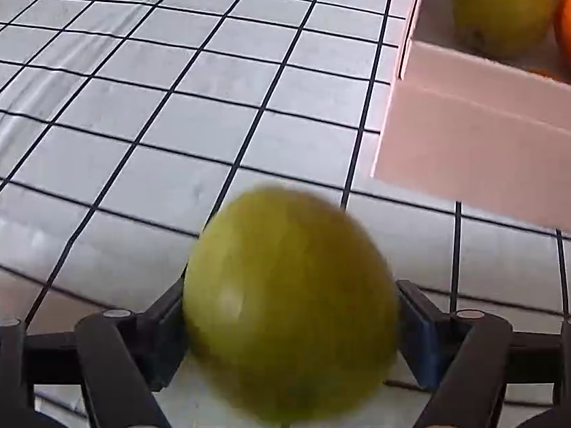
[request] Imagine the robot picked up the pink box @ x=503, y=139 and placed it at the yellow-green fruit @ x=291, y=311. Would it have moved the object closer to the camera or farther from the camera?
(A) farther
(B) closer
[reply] (B) closer
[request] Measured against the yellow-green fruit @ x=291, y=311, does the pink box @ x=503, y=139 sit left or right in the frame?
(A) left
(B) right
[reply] (B) right
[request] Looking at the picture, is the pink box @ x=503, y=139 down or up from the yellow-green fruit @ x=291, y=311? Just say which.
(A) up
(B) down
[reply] (A) up
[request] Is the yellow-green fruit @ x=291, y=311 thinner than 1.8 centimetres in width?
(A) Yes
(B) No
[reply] (B) No
